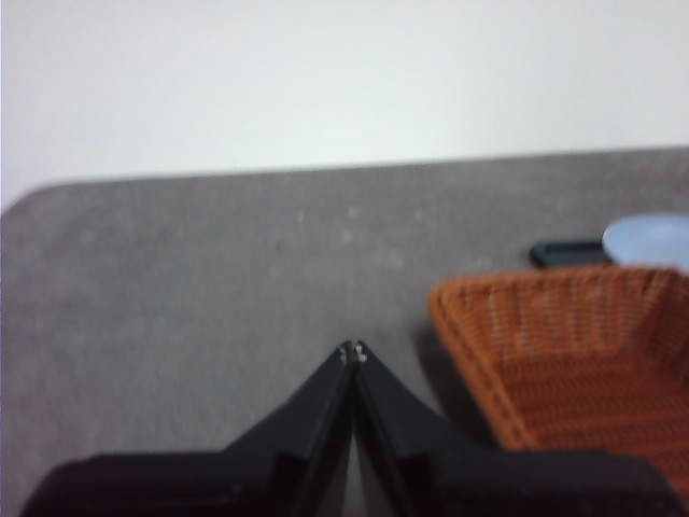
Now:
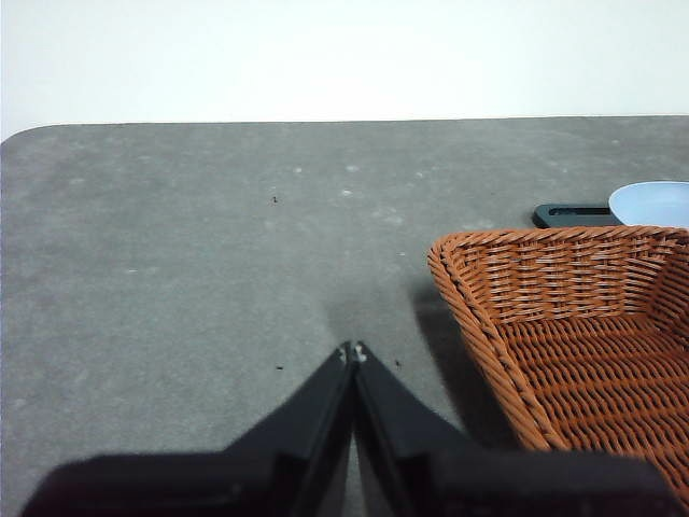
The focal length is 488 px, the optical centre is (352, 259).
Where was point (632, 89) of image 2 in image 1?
[621, 125]
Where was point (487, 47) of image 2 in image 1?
[478, 92]
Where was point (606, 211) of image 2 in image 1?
[601, 247]
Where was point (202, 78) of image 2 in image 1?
[207, 131]
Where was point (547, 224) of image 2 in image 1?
[543, 263]
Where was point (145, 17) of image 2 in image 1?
[152, 77]
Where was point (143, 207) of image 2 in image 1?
[152, 258]
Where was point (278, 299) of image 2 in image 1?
[283, 346]
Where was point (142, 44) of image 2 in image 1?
[149, 102]
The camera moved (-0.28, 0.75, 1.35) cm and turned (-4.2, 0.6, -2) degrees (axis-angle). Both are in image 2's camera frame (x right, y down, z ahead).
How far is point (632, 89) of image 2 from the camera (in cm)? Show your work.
In image 1: (621, 125)
Lens distortion: small
Corrected for the turn = (621, 125) rotated by (4.2, -0.6, 2) degrees = (626, 96)
Disparity in y = 96 - 89 = 7 px, too small to triangulate
Estimated depth ≈ 80.8 cm
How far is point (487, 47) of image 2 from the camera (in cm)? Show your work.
In image 1: (478, 92)
Lens distortion: small
Corrected for the turn = (478, 92) rotated by (4.2, -0.6, 2) degrees = (483, 56)
Disparity in y = 56 - 47 = 9 px, too small to triangulate
Estimated depth ≈ 73.7 cm
